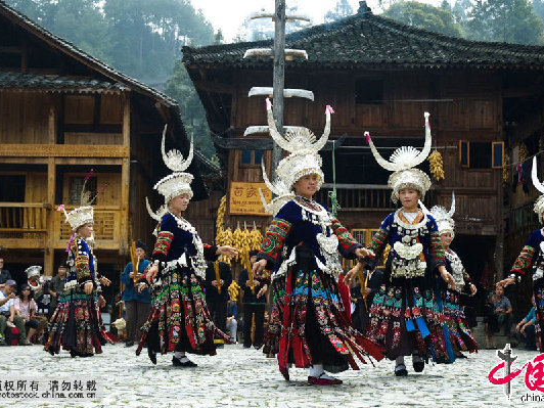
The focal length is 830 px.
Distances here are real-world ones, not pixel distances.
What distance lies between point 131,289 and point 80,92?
9.04 metres

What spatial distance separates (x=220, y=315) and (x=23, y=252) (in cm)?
1114

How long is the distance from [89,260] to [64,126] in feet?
49.3

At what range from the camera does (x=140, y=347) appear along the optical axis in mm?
9460

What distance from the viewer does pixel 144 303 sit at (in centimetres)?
1576

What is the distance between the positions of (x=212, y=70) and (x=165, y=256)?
14772 mm

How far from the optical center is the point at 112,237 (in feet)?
77.0

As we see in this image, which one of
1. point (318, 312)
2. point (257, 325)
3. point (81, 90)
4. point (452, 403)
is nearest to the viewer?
point (452, 403)

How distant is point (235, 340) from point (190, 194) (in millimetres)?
10841

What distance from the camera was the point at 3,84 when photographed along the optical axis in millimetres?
23096

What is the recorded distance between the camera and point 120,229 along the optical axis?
23393mm

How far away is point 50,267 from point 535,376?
58.9 ft

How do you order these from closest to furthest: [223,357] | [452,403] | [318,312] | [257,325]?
[452,403]
[318,312]
[223,357]
[257,325]

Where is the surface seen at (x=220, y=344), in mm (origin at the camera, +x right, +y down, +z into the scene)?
(-1007, 2732, 16298)

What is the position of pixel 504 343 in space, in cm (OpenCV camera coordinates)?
(512, 306, 1832)

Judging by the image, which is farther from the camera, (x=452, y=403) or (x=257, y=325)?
(x=257, y=325)

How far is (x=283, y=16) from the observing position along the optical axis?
16920 millimetres

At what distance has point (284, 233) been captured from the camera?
7655mm

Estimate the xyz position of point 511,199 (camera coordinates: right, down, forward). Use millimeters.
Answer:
(8261, -141, 28647)

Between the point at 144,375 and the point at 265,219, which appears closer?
the point at 144,375

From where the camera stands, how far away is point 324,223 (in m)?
7.83

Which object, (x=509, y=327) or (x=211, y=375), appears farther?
(x=509, y=327)

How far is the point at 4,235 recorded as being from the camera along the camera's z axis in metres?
24.4
